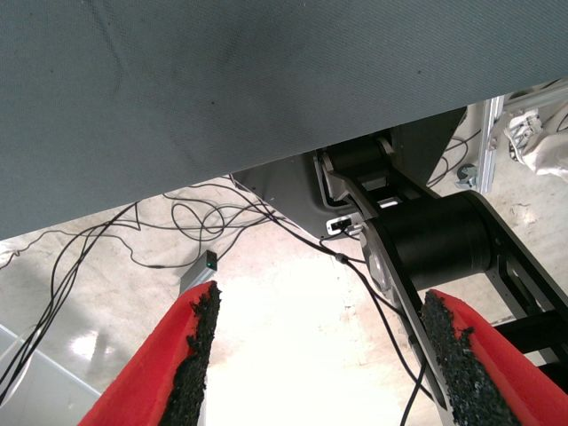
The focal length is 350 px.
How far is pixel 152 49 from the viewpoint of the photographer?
0.474 feet

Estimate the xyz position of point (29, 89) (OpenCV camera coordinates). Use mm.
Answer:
(-111, -54, 146)

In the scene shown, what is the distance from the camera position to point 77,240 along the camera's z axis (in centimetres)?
115.3

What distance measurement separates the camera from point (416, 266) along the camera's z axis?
1.519 ft

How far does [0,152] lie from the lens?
159 millimetres

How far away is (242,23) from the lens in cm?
14.5

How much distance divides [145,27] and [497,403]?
16.7cm

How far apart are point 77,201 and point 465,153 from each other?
50.75 inches

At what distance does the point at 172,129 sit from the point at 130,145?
0.88 inches

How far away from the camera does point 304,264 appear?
144.1 centimetres

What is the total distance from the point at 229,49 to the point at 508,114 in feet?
3.914

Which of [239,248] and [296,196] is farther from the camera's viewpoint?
[239,248]

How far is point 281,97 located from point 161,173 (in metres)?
0.074

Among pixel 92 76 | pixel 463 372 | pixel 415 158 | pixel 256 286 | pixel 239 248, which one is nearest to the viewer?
pixel 463 372

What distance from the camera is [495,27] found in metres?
0.166

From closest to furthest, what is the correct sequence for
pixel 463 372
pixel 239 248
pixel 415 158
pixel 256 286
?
pixel 463 372
pixel 415 158
pixel 239 248
pixel 256 286

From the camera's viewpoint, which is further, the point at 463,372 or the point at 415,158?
the point at 415,158

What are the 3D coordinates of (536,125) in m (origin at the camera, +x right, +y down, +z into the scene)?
(0.814, -0.300, 1.126)

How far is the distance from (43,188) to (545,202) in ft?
5.807

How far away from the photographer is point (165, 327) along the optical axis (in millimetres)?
73

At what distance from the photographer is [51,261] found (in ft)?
3.893

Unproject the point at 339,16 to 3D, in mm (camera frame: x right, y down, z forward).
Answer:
(22, -88, 150)
